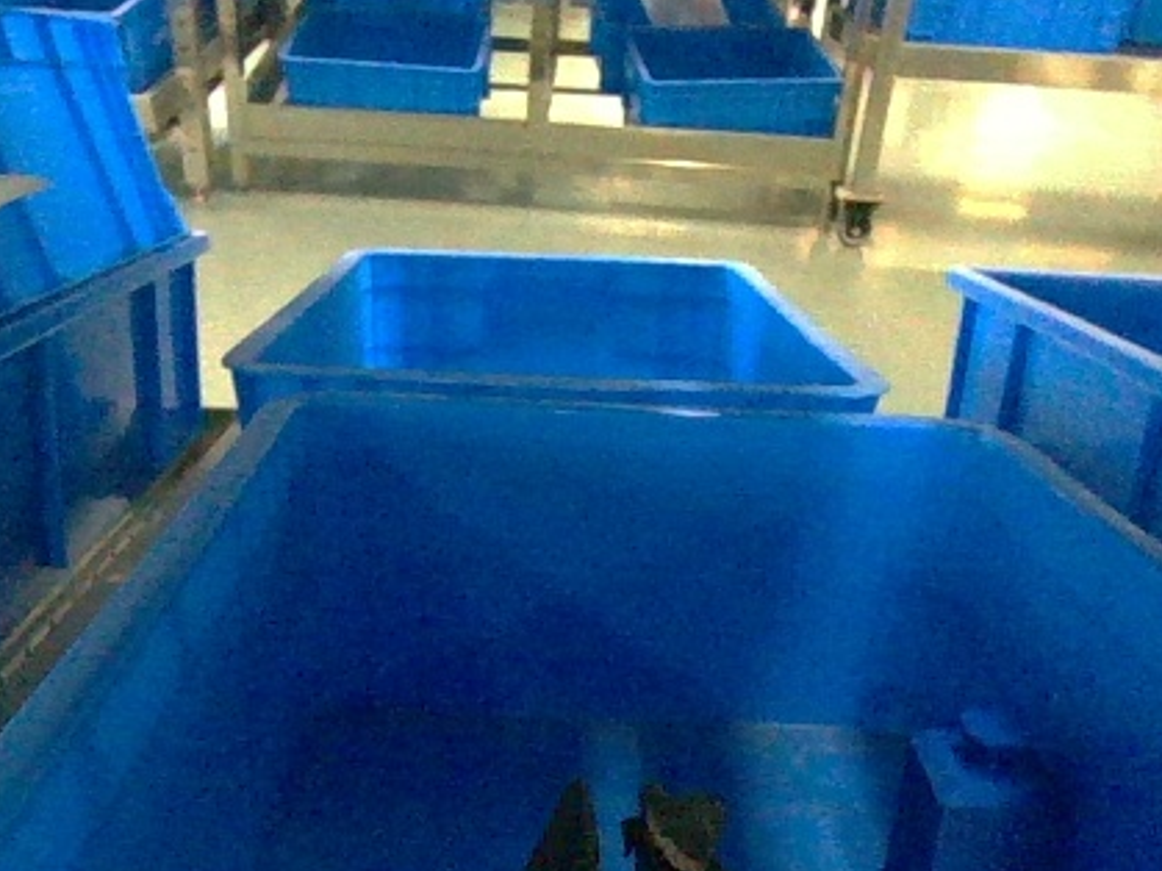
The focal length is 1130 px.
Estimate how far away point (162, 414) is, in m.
0.82
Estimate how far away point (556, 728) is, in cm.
52.9
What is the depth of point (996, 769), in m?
0.38
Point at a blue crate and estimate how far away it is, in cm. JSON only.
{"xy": [403, 323], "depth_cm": 91.2}
